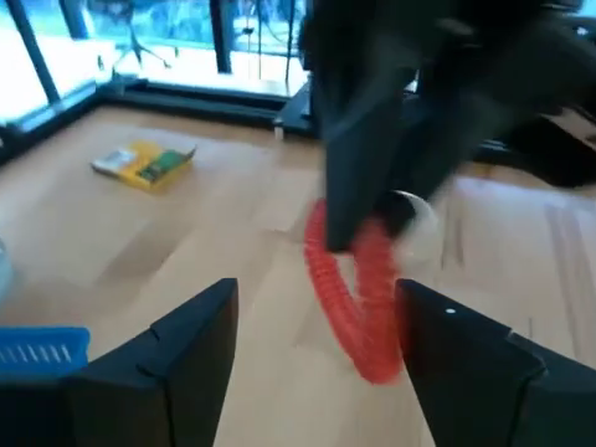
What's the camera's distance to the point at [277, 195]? Approximately 0.441 metres
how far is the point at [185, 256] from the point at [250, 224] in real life Approximately 0.073 metres
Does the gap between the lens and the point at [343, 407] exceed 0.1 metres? Yes
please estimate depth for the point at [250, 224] Approximately 0.403 metres
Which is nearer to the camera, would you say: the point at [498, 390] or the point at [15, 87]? The point at [498, 390]
